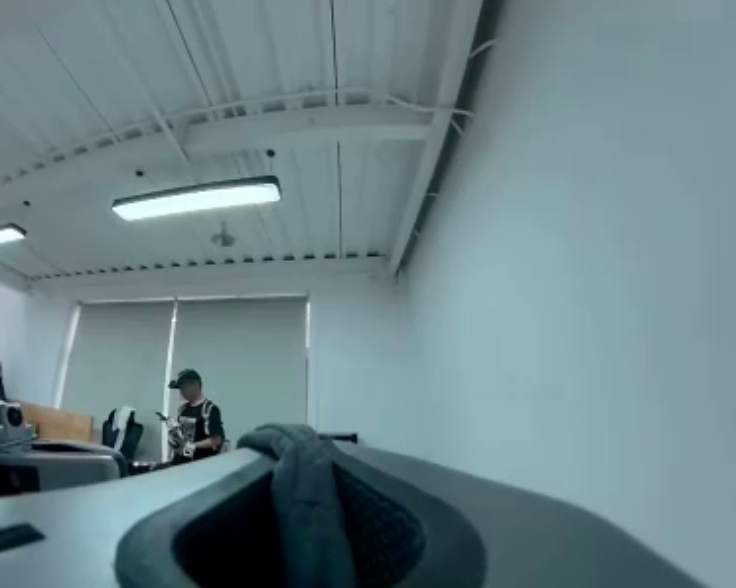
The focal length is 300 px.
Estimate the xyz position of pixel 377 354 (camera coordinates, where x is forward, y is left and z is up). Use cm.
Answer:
(304.2, -10.9, -61.8)

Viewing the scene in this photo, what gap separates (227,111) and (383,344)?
2.478m

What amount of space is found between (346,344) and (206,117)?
7.828 ft

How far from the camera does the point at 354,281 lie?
11.018 feet

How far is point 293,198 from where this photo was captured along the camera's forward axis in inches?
90.51

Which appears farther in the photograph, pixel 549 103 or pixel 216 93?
pixel 216 93

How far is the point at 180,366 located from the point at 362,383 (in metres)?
2.127

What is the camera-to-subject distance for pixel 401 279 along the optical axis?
338.0 cm

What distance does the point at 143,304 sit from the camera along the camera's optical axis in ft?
10.462

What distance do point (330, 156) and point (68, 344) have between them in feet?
14.094

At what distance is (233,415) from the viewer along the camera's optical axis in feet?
9.319

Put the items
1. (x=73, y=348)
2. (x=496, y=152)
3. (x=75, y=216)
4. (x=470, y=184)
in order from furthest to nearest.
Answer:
1. (x=73, y=348)
2. (x=75, y=216)
3. (x=470, y=184)
4. (x=496, y=152)

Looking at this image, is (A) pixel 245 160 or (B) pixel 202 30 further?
(A) pixel 245 160

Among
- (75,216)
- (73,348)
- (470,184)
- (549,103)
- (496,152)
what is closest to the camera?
(549,103)

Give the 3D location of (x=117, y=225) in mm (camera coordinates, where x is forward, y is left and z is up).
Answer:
(2233, 2407, 689)

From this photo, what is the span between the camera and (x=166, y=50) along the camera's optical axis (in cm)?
102.0

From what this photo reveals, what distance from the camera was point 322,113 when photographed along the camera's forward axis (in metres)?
1.523

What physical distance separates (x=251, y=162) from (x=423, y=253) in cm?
159.3

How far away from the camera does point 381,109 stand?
1549 millimetres

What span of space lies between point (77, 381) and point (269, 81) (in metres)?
4.248

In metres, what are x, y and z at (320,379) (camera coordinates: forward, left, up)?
(2.922, 0.467, -0.876)

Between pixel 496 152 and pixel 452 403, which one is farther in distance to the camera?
pixel 452 403

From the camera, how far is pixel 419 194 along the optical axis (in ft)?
6.814
